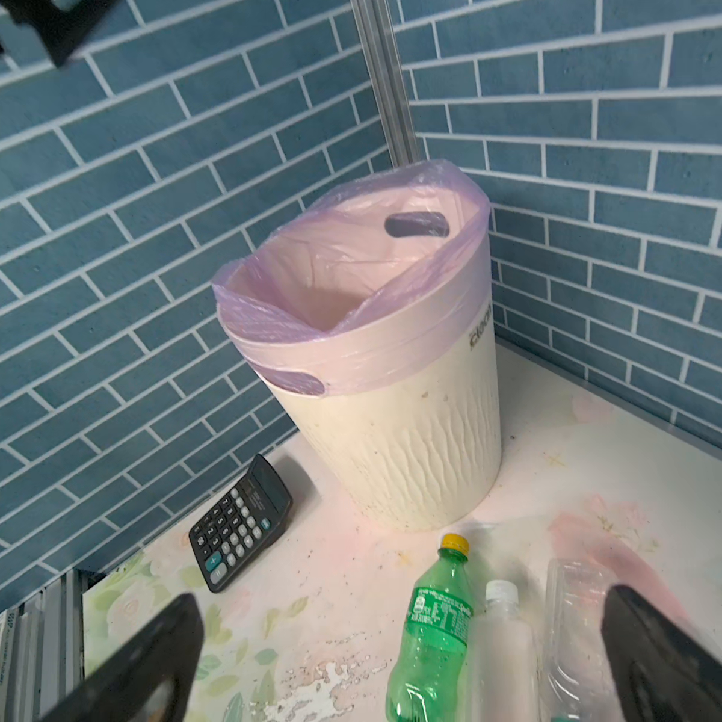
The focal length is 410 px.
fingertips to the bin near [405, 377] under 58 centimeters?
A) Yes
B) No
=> A)
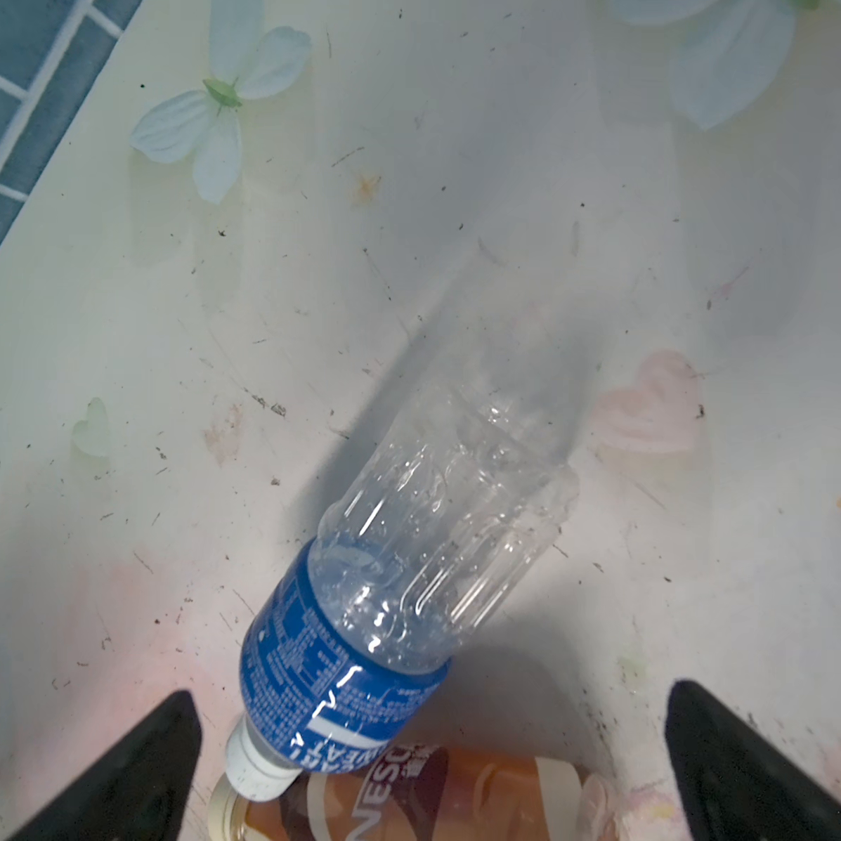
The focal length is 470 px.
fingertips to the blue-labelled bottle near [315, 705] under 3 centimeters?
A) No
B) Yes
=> A)
